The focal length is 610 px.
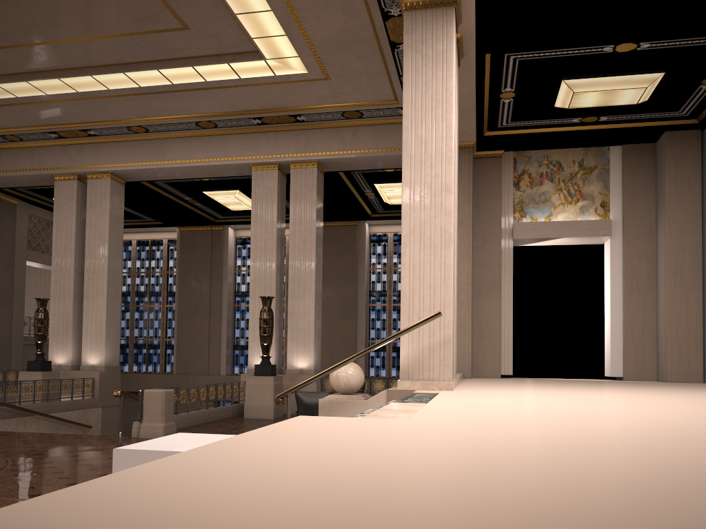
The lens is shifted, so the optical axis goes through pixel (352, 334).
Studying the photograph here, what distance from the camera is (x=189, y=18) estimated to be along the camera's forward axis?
35.7 ft

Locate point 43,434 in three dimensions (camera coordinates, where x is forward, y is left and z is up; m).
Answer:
(10.47, 5.34, -1.73)

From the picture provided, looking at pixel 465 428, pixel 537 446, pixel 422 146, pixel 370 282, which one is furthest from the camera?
pixel 370 282

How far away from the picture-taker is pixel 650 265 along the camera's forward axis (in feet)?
44.7

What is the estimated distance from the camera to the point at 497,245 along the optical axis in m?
14.3

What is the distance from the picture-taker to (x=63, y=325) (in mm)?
16567

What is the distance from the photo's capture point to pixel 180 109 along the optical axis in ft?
47.8

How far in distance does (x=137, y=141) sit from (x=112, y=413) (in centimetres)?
737

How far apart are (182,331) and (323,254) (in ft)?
20.3

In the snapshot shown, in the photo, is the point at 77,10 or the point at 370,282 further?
the point at 370,282

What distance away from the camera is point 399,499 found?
174cm

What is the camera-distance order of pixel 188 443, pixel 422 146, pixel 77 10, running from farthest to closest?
pixel 77 10 > pixel 422 146 > pixel 188 443

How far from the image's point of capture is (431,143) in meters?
8.26

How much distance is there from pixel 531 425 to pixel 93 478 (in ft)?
16.7

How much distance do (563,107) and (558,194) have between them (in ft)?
8.61

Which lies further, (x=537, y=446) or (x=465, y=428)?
(x=465, y=428)

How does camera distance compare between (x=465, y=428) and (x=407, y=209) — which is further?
(x=407, y=209)

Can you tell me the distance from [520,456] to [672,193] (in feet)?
41.2

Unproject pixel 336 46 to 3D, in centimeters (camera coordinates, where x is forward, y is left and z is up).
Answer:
(1155, 32, 548)

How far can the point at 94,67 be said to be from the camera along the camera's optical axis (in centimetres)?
1278

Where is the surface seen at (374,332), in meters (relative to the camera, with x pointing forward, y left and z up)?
(22.30, -0.80, 0.07)

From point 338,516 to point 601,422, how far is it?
3.04m

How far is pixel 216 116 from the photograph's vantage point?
14821 millimetres
